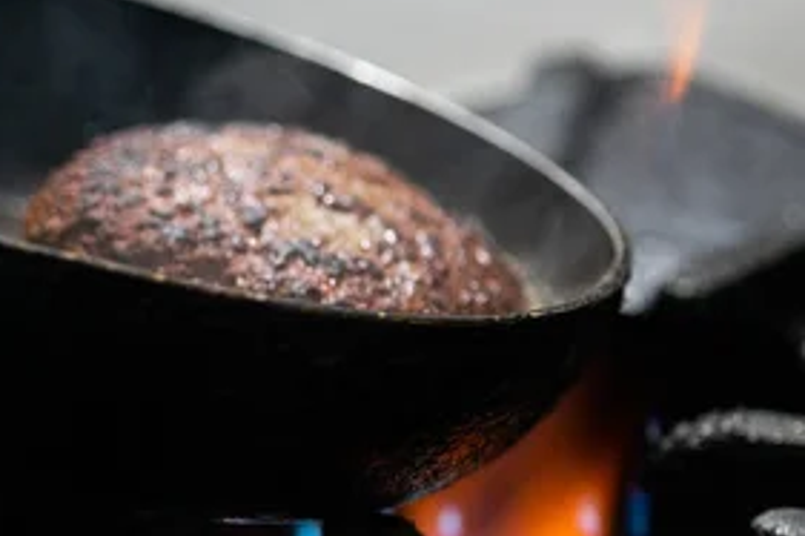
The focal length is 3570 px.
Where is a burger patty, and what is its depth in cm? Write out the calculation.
Location: (273, 222)
Endpoints: (50, 176), (514, 268)
Size in pixels = sqrt((514 - 50)^2 + (268 - 176)^2) = 473 px
Real size ≈ 11.0 cm
Depth = focal length * real size / size in pixels = 3570 * 11.0 / 473 = 83.0 cm
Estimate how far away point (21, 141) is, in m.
0.958
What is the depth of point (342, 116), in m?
0.923
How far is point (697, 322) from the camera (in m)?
0.886
